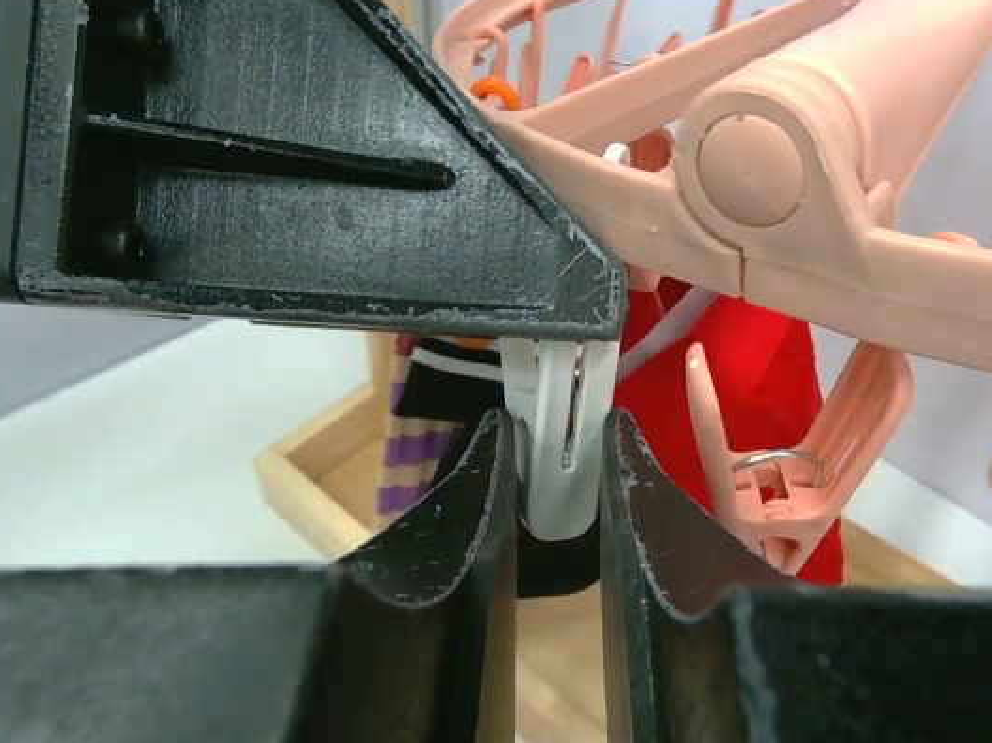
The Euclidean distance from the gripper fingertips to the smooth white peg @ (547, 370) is 32 mm.
